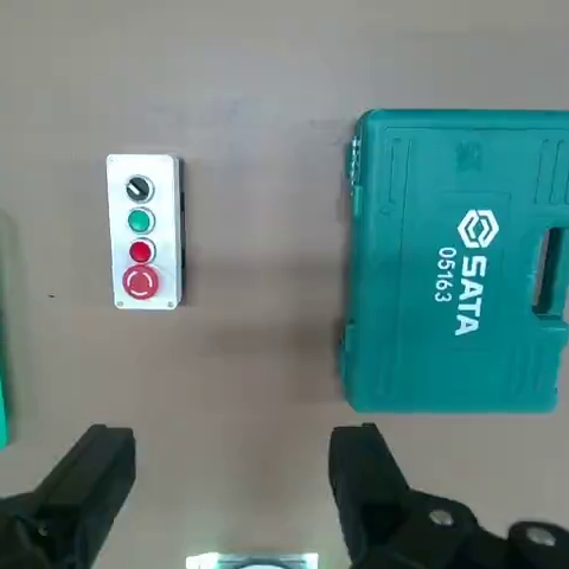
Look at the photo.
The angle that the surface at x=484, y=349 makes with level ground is 1°.
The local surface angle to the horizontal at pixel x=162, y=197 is 4°.
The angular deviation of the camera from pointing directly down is 13°.
